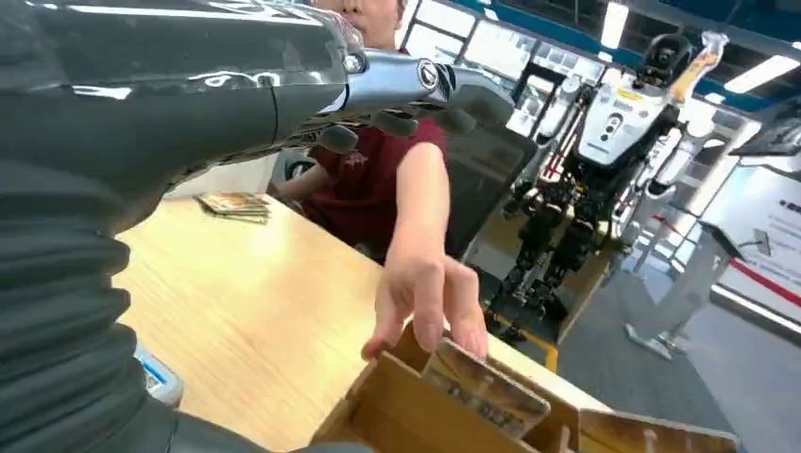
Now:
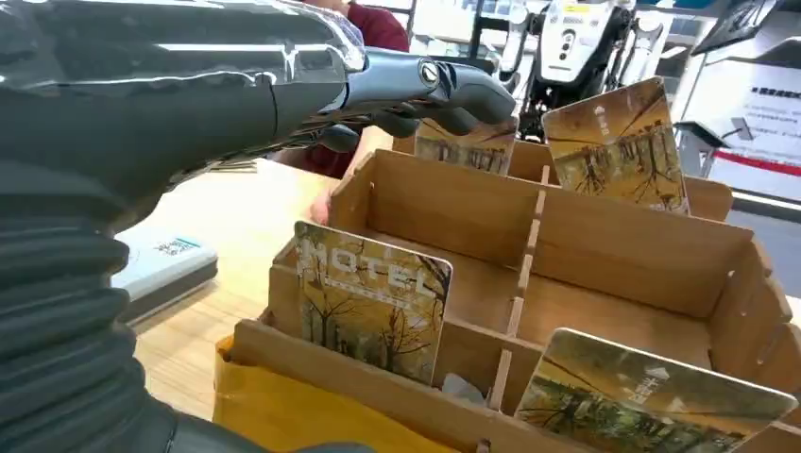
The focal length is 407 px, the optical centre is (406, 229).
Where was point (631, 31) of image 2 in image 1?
[678, 131]
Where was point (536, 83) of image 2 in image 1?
[571, 156]
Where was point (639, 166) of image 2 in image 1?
out of view
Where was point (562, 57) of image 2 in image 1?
[603, 138]
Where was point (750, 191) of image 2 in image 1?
[755, 302]
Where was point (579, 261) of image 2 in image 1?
out of view
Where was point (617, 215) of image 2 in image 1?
out of view
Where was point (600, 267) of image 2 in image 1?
out of view
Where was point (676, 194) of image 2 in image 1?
out of view
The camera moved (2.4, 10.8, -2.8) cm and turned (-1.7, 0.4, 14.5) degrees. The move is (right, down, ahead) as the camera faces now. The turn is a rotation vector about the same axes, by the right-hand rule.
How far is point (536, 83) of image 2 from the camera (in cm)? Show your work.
Same point in image 1: (571, 156)
Lens distortion: small
Without the rotation = (571, 156) rotated by (1.7, -0.4, -14.5) degrees = (544, 105)
Parallax in y = 105 - 83 = 22 px
Pixels from centre = 105 - 229 = -124 px
Depth = (focal length * move down - pixels from centre * move ahead) / parallax = (407 * 10.8 - (-124) * (-2.8)) / 22 = (4395.6 - 347.2) / 22 = 4048.4 / 22 = 184.0 cm
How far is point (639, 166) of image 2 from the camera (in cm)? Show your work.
Same point in image 1: out of view, so can't triangulate
Depth: about 20.4 cm
